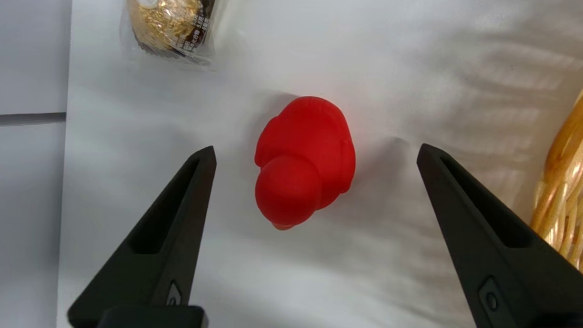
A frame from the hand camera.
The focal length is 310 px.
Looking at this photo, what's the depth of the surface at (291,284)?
Around 17.1 centimeters.
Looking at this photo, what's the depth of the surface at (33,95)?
Around 17.7 centimeters.
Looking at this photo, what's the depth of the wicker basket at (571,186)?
Around 11.1 centimeters.
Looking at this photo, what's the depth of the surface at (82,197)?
Around 20.1 centimeters.
